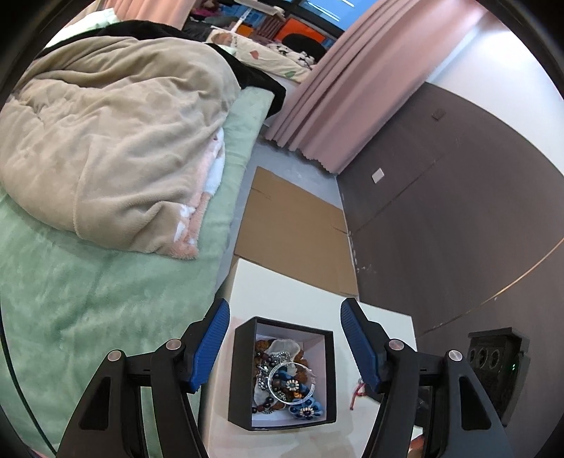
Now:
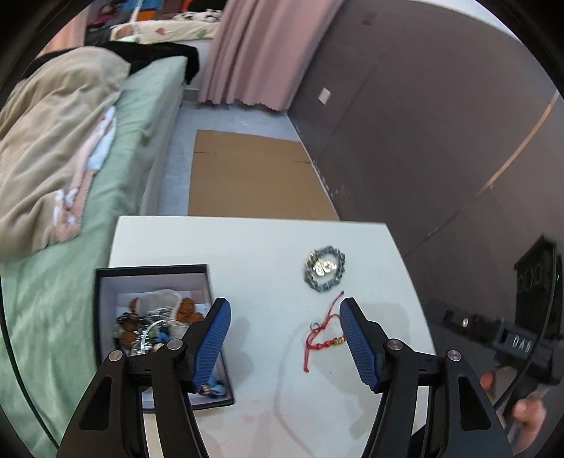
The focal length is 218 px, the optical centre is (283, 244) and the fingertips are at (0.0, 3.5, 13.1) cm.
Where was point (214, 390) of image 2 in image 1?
[316, 414]
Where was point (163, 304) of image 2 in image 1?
[284, 349]
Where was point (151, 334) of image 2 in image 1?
[276, 371]
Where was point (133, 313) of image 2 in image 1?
[263, 352]
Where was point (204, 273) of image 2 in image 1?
[323, 335]
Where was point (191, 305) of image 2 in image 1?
[301, 353]
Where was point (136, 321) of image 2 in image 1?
[265, 359]
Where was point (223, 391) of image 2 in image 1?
[321, 414]
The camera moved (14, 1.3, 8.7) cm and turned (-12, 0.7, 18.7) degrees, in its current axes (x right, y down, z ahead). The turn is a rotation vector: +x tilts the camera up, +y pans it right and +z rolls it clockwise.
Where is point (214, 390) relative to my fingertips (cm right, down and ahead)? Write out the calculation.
Same point in image 1: (316, 414)
Lens distortion: too large to triangulate
Depth ≈ 13.4 cm
Right of the camera ≈ -5.3 cm
Down from the camera ≈ 11.2 cm
Offset = (right, down, depth) − fingertips = (-5.3, 11.2, 13.4) − (0.0, 3.5, 13.1) = (-5.3, 7.7, 0.3) cm
Would closing now pinch that exact spot? no
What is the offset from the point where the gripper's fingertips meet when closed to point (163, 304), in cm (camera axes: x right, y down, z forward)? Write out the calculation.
Same point in image 1: (284, 349)
Lens distortion: too large to triangulate
Depth ≈ 16.9 cm
Right of the camera ≈ -10.8 cm
Down from the camera ≈ 5.4 cm
Offset = (right, down, depth) − fingertips = (-10.8, 5.4, 16.9) − (0.0, 3.5, 13.1) = (-10.8, 1.9, 3.8) cm
Would closing now pinch that exact spot? no
